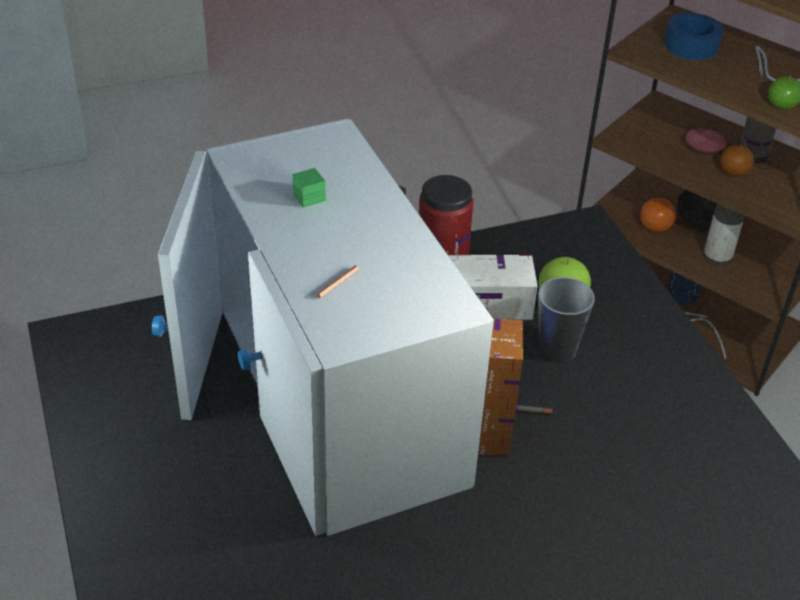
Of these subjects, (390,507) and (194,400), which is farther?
(194,400)

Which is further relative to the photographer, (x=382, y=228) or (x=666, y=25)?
(x=666, y=25)

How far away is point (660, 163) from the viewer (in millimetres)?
2590

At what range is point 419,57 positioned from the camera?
12.452 ft

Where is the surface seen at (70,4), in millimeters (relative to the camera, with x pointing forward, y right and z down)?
(3394, -957, -858)

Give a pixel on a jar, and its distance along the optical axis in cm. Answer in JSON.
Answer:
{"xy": [448, 212], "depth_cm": 175.6}

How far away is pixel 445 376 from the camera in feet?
4.448

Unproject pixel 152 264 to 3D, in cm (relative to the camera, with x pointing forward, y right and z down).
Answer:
(300.0, -63.5, -9.1)

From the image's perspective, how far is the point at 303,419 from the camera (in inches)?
53.33

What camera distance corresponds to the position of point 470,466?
1.494 m

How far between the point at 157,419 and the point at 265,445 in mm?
157

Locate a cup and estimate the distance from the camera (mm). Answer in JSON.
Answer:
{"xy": [560, 326], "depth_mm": 1641}

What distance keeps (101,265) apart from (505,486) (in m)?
1.749

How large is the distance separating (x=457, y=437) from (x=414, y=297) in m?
0.201

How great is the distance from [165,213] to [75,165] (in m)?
0.352

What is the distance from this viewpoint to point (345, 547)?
1452 mm

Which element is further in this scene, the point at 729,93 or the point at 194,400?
the point at 729,93

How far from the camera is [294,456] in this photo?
1456 mm

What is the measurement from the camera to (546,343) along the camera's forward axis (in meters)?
1.682
